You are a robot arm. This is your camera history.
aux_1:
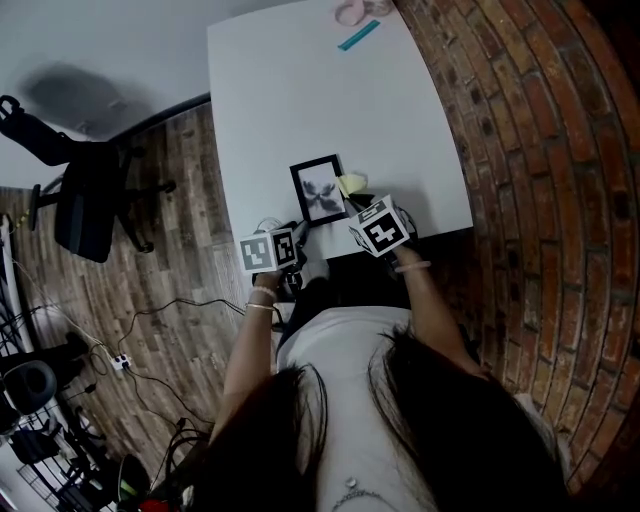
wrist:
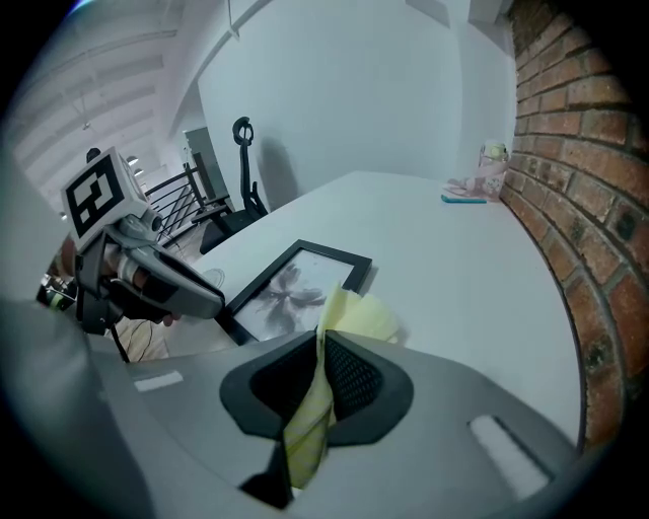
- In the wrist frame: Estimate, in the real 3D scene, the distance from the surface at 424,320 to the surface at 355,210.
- The distance is about 25.0 cm.
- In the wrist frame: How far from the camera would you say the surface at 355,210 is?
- Around 31.6 cm.
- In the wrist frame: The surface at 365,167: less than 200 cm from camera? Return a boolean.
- True
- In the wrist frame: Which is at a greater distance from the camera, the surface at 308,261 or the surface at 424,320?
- It's the surface at 308,261.
